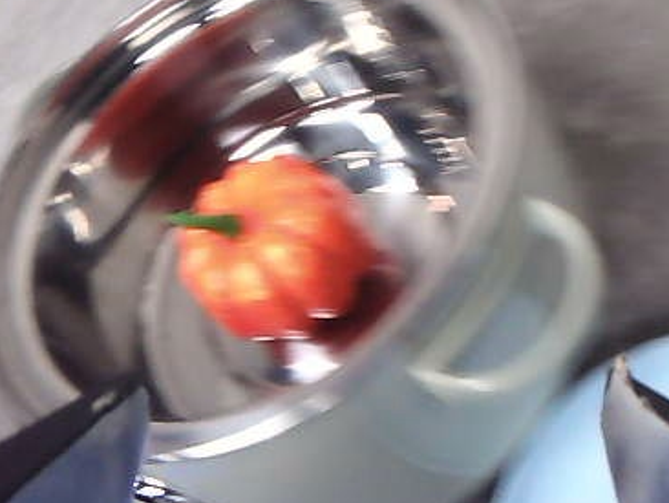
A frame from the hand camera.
Say which is more distant from the camera: the point at (253, 374) or the orange-red pumpkin at (271, 247). -> The point at (253, 374)
Say which is more distant from the camera: the point at (2, 454) or the point at (370, 258). -> The point at (370, 258)
Say which is more distant from the camera: the point at (580, 450) or the point at (189, 176). -> The point at (189, 176)
Say which is more distant from the camera: the point at (498, 22) or the point at (11, 233). -> The point at (11, 233)
Roughly how far is the point at (2, 454) from the orange-red pumpkin at (271, 247) in the actual scene (inches)? -> 9.4 in
The point at (498, 22) is how far from the point at (370, 258) (inches)? -> 4.7 in
If you stretched a string from the point at (253, 374) straight to the point at (189, 176), how long would it be (inches)? -> 4.2 in
The point at (11, 233) to the point at (580, 450), how far (inches)? -> 10.4 in
